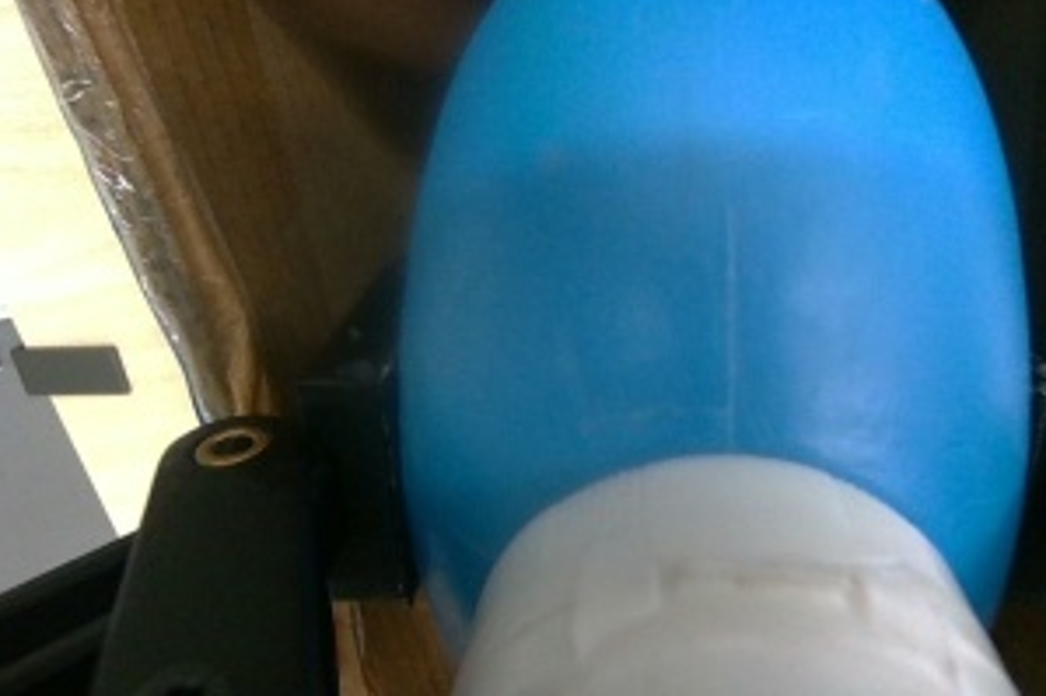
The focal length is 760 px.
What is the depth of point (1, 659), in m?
0.063
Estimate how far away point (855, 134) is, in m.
0.068
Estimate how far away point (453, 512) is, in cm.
7.1
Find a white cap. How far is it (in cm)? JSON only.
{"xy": [718, 578], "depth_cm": 5.1}
